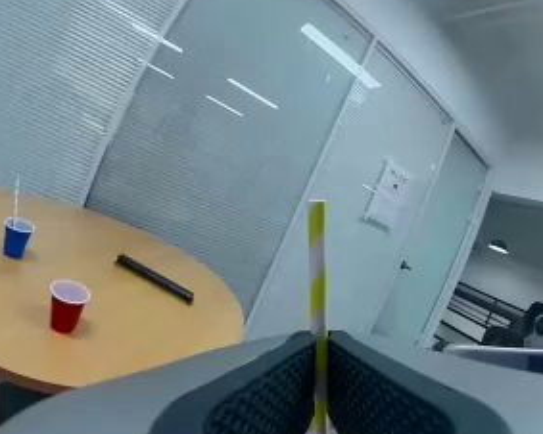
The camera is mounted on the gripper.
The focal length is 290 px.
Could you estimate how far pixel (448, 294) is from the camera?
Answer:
I'd estimate 101.8 in.
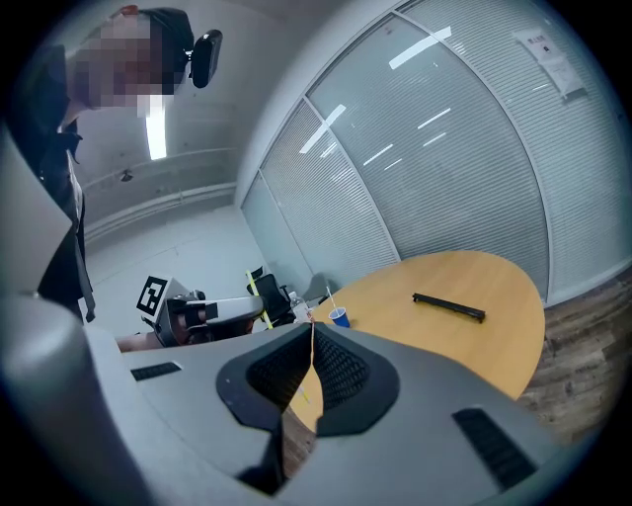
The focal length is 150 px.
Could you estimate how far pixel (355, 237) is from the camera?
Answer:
I'd estimate 51.0 in.
